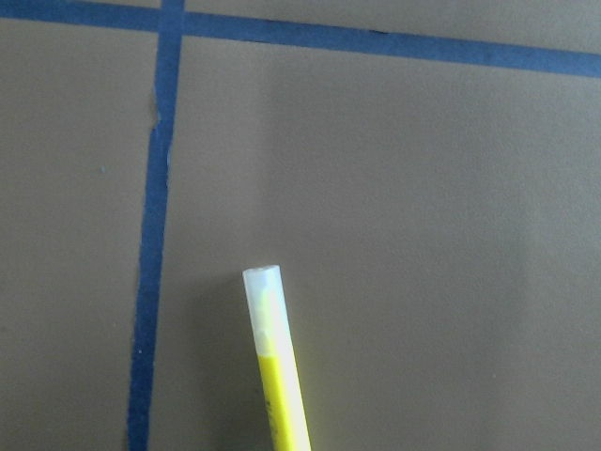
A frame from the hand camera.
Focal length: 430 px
- Along the viewing direction, how far away is the yellow pen? Measure in centimetres. Roughly is fine.
= 18
- the depth at the spot at column 115, row 103? Measure in centimetres. Roughly is fine.
= 19
- Straight-line distance, the spot at column 573, row 419 to the spot at column 278, row 108? Measure in centimetres. Roughly is fine.
= 19
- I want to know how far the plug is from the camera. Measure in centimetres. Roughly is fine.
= not visible
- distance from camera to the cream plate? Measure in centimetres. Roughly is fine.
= cream plate not visible
